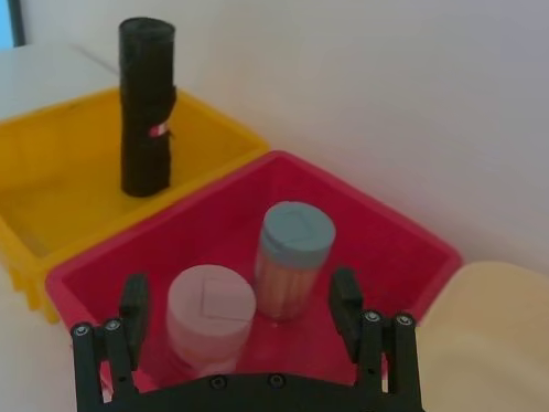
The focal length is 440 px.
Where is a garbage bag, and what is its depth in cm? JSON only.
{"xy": [146, 107], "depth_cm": 36.3}
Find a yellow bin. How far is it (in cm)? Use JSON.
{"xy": [19, 186], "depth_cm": 42.6}
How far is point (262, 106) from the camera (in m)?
0.48
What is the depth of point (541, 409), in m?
0.31
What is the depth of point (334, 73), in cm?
41.1
